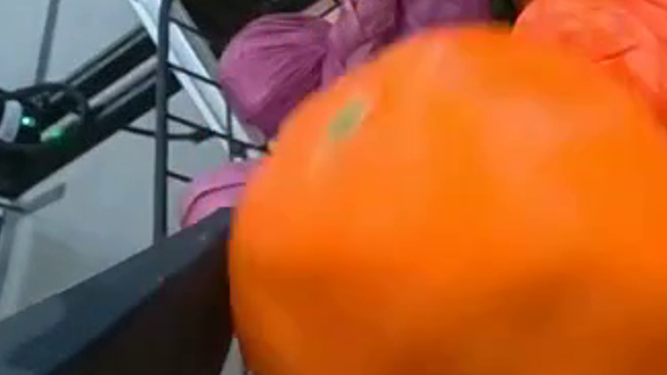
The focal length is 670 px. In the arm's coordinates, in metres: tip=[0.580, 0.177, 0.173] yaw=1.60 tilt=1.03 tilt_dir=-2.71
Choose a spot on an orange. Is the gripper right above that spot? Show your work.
Orange: at (487, 259)
Spot straight below the gripper: (486, 235)
Error right in the image ≈ 0.014 m
Error up in the image ≈ -0.015 m
Image right, in the arm's axes = (cos(yaw), sin(yaw)) = (cos(1.60), sin(1.60)) = (-0.029, 1.000)
Image up, in the arm's axes = (-sin(yaw), cos(yaw)) = (-1.000, -0.029)
Move = error right * image right + error up * image up = 0.014 * (-0.029, 1.000) + (-0.015) * (-1.000, -0.029) = (0.015, 0.014) m
Target = tip + move = (0.580, 0.177) + (0.015, 0.014) = (0.595, 0.191) m
Length of the move = sqrt(0.015^2 + 0.014^2) = 0.021 m
Lined up (within 0.02 m)? 0.021 >= 0.02, so no
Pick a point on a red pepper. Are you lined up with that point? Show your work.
Red pepper: at (633, 25)
Spot straight below the gripper: (486, 235)
Error right in the image ≈ 0.021 m
Error up in the image ≈ 0.066 m
Image right, in the arm's axes = (cos(yaw), sin(yaw)) = (cos(1.60), sin(1.60)) = (-0.029, 1.000)
Image up, in the arm's axes = (-sin(yaw), cos(yaw)) = (-1.000, -0.029)
Move = error right * image right + error up * image up = 0.021 * (-0.029, 1.000) + 0.066 * (-1.000, -0.029) = (-0.067, 0.019) m
Target = tip + move = (0.580, 0.177) + (-0.067, 0.019) = (0.513, 0.196) m
Length of the move = sqrt((-0.067)^2 + 0.019^2) = 0.070 m
Lined up (within 0.02 m)? 0.070 >= 0.02, so no
